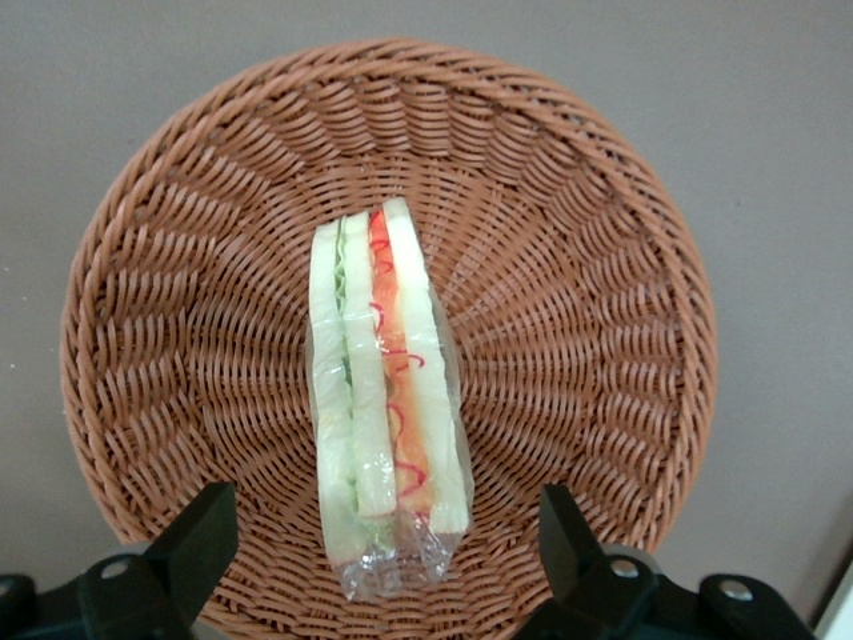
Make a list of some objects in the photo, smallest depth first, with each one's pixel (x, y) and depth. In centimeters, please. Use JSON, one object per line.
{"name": "wrapped sandwich", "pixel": [396, 483], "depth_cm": 16.3}
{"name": "brown wicker basket", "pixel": [573, 288], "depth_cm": 26.9}

